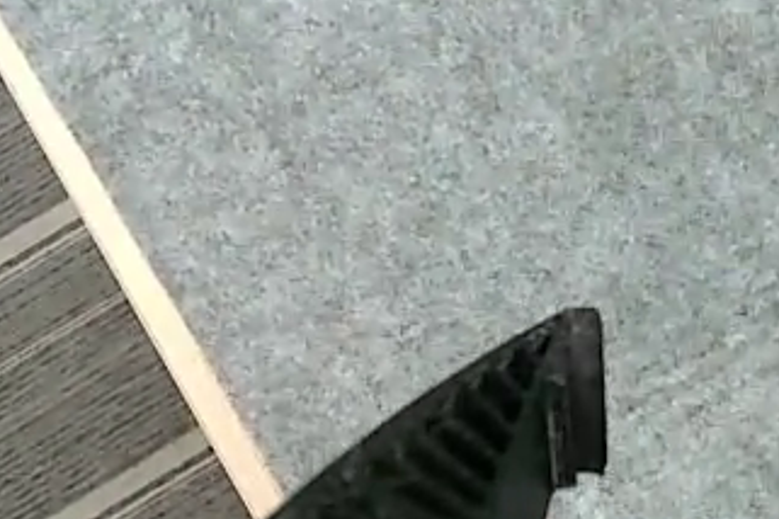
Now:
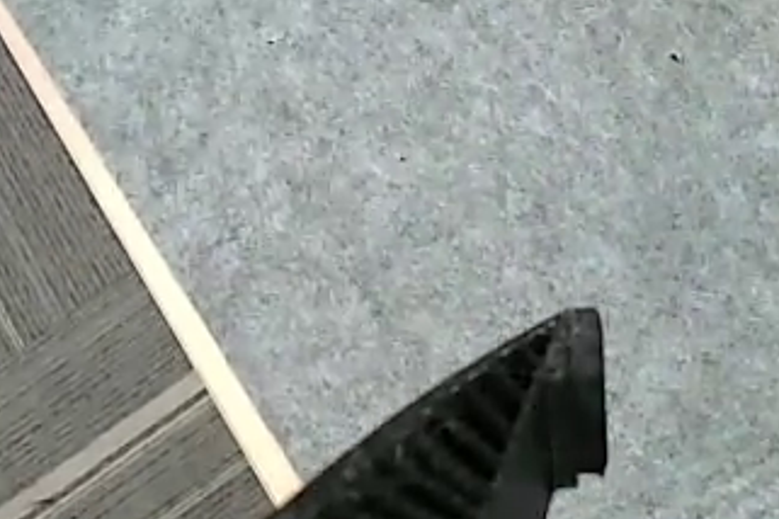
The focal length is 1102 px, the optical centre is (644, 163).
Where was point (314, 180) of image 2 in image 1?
[218, 8]
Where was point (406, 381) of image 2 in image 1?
[317, 244]
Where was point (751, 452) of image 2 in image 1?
[691, 344]
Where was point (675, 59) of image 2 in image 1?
out of view
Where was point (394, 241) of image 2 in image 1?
[309, 85]
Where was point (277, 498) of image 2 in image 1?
[169, 355]
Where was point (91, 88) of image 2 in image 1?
out of view
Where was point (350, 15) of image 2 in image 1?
out of view
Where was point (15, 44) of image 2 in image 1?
out of view
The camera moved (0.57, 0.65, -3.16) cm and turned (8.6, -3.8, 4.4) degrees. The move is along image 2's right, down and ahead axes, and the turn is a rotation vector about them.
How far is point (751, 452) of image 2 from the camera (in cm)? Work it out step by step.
Same point in image 1: (691, 344)
Lens distortion: small
With the camera's turn undone = (691, 344) rotated by (-8.6, 3.8, -4.4) degrees = (789, 514)
Shift in y = 514 − 452 = 62 px
Pixels from centre = 514 − 163 = 351 px
Depth = (focal length × move down − pixels from centre × move ahead) / shift = (1102 × 0.65 − 351 × (-3.16)) / 62 = (716.3 − (-1109.16)) / 62 = 1825.46 / 62 = 29.4 cm
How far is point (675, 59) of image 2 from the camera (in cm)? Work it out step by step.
Same point in image 1: out of view, so can't triangulate
Depth by eye ≈ 31.5 cm
